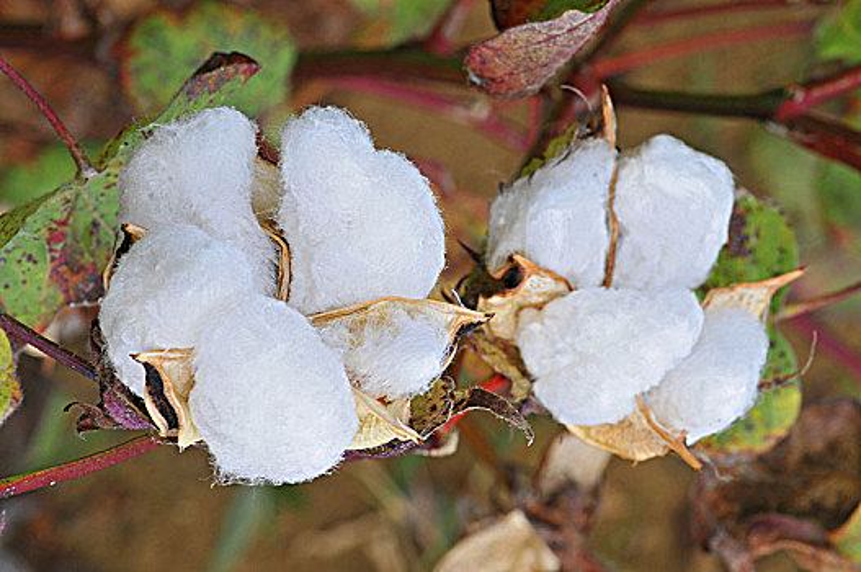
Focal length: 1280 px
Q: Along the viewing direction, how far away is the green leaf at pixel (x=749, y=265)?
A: 0.287 m
